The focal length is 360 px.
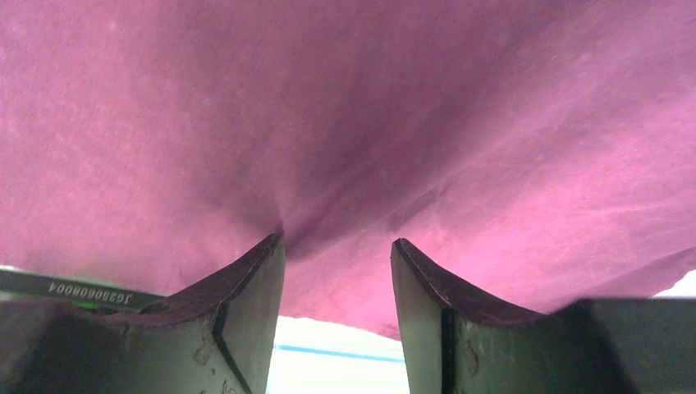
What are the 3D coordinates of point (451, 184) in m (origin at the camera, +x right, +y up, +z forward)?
(0.041, 0.007, 0.136)

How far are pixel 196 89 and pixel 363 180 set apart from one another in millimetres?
63

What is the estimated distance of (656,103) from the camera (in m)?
0.112

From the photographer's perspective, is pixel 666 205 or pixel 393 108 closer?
pixel 393 108

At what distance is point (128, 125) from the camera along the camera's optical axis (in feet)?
0.340

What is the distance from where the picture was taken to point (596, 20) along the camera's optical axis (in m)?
0.090

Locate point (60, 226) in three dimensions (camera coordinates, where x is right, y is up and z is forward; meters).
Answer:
(-0.110, -0.010, 0.136)

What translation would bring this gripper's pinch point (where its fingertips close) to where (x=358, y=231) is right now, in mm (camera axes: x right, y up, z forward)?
(9, 5, 9)

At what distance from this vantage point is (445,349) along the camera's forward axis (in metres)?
0.072

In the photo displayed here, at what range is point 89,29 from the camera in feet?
0.268

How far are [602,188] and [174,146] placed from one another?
0.164m

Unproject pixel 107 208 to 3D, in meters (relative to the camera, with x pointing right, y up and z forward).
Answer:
(-0.088, -0.003, 0.131)

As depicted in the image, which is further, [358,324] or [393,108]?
[358,324]

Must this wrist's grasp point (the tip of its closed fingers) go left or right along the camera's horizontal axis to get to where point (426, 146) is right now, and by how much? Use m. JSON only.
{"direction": "right", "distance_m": 0.031}

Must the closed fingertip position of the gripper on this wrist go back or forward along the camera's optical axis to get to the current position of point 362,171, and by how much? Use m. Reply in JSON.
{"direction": "back", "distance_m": 0.021}

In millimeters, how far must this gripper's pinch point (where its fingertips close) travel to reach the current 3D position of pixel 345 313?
96

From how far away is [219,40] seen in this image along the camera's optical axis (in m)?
0.089

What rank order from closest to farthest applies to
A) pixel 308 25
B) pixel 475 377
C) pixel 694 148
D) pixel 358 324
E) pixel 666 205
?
pixel 475 377, pixel 308 25, pixel 694 148, pixel 666 205, pixel 358 324

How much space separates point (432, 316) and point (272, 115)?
0.237 ft

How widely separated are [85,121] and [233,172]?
0.146 feet

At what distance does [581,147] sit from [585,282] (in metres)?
0.133

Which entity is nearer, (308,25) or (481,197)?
(308,25)

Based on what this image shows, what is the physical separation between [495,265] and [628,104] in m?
0.102

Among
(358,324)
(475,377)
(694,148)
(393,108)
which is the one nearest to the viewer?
(475,377)

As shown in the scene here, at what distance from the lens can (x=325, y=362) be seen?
0.300 metres

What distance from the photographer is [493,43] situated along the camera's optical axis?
0.095 m

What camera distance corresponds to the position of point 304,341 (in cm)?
26.5
